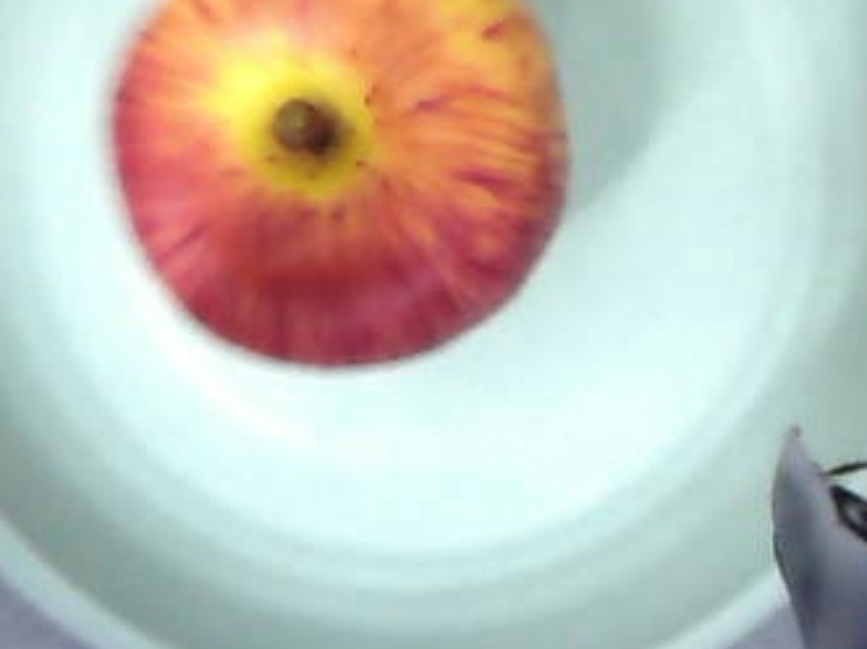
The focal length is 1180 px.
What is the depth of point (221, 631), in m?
0.24
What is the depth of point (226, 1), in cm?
17.2
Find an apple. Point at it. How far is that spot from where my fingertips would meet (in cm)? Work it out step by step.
Where the fingertips would meet: at (375, 493), depth ≈ 13.4 cm
Apple: at (341, 126), depth ≈ 16.9 cm
Ahead = object depth − fingertip depth = 16.9 − 13.4 = 3.5 cm
Right of the fingertips ≈ -0.5 cm
Down from the fingertips ≈ -4.6 cm
Total distance = √(ahead² + right² + down²) = √(3.5² + (-0.5)² + (-4.6)²) = 5.8 cm
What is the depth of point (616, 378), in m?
0.23
